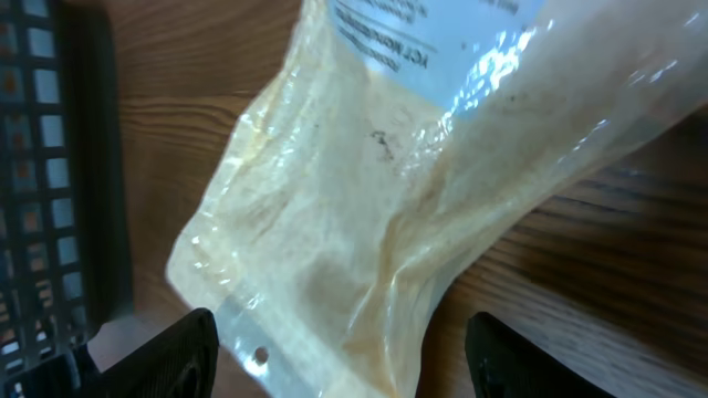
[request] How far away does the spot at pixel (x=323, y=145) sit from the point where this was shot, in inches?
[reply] 5.3 inches.
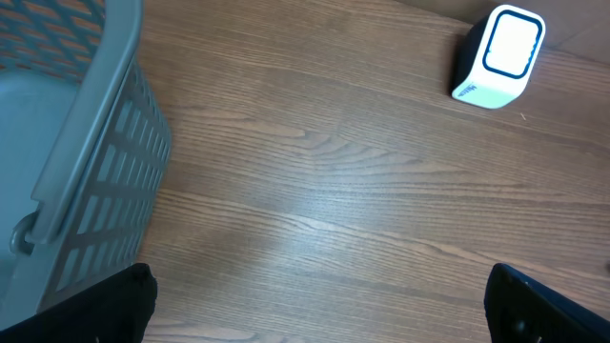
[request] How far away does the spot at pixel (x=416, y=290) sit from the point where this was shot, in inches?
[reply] 17.7 inches.
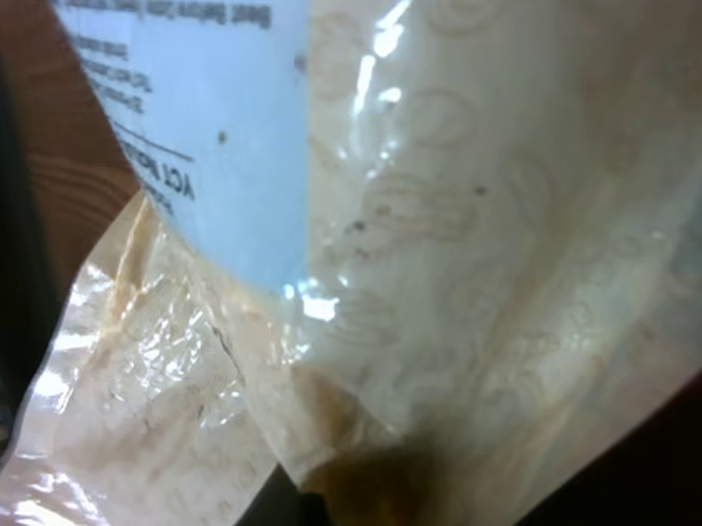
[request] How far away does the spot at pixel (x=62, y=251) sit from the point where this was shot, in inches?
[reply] 11.5 inches.
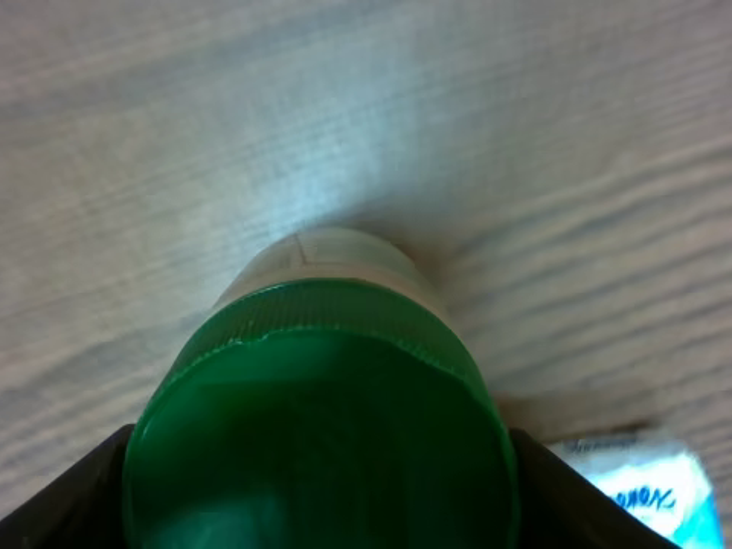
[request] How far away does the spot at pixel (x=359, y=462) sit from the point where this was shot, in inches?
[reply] 2.9 inches.
